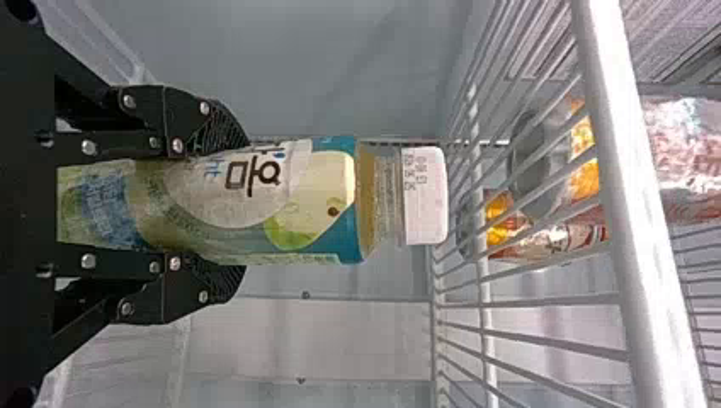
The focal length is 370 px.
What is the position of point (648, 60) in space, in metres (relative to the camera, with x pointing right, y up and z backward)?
(0.237, 0.119, -0.307)

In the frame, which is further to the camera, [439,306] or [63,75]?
[439,306]

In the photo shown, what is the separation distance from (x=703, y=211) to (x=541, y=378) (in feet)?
0.37

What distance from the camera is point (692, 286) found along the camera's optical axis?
1.351 ft

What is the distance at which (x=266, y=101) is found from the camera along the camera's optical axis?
376mm

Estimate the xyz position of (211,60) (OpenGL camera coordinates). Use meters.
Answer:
(-0.133, 0.122, -0.316)

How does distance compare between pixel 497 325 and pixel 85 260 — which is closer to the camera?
pixel 85 260

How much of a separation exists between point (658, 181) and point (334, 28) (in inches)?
9.02

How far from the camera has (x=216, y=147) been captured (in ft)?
0.52

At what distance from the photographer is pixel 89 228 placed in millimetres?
147

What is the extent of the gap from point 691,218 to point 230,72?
344mm

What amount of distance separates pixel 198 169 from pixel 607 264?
495mm

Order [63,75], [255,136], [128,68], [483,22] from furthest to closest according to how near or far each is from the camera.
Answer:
[255,136]
[128,68]
[483,22]
[63,75]

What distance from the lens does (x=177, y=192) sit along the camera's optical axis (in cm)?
14.0

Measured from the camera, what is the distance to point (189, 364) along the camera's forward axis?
401 mm

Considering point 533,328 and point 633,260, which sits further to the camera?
point 533,328

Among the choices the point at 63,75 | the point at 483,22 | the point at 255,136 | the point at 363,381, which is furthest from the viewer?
the point at 255,136

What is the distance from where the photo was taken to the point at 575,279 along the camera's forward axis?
0.45 metres

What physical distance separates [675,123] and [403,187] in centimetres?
13.7

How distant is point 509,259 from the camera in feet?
1.01

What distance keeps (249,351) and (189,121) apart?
13.30 inches

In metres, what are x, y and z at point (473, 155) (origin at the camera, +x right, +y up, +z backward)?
(0.084, 0.037, -0.289)

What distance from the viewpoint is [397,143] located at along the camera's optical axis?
18.01 inches
